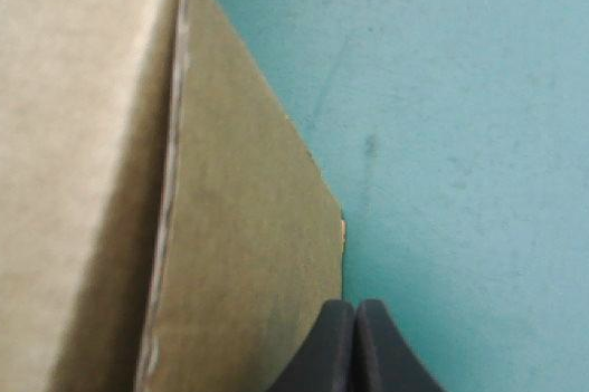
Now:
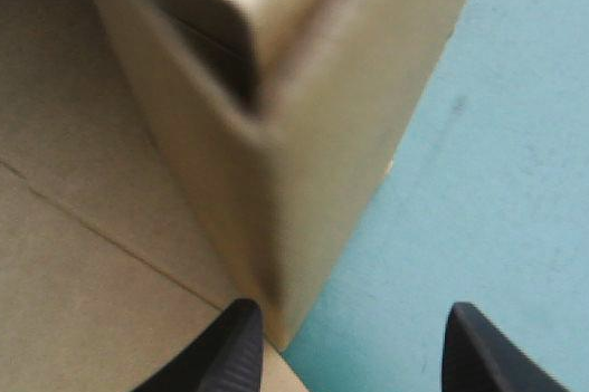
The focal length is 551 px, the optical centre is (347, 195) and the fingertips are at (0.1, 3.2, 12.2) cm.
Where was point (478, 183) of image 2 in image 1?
[416, 218]
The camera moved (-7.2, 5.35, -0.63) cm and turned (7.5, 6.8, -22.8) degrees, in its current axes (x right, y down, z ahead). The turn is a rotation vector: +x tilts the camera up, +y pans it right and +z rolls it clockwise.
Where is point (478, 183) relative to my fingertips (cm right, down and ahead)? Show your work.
Match in image 1: (416, 218)
Lens distortion: small
With the camera's turn undone = (416, 218) rotated by (-7.5, -6.8, 22.8) degrees = (324, 301)
Shift in x = 324 - 478 = -154 px
Pixels from centre = 324 - 347 = -23 px
Depth = (focal length · move right - pixels from centre · move ahead) / shift = (551 · (-7.2) - (-23) · (-0.63)) / (-154) = (-3967.2 - 14.49) / (-154) = -3981.69 / (-154) = 25.9 cm
Right of the camera = (x - centre x) · depth / focal length = (478 - 347) · 25.9 / 551 = 6.2 cm
Down from the camera = (y - centre y) · depth / focal length = (183 - 195) · 25.9 / 551 = -0.6 cm
Offset = (right, down, depth) - fingertips = (6.2, -0.6, 25.9) - (0.1, 3.2, 12.2) = (6.1, -3.8, 13.7) cm
Would the fingertips close on that exact spot? no
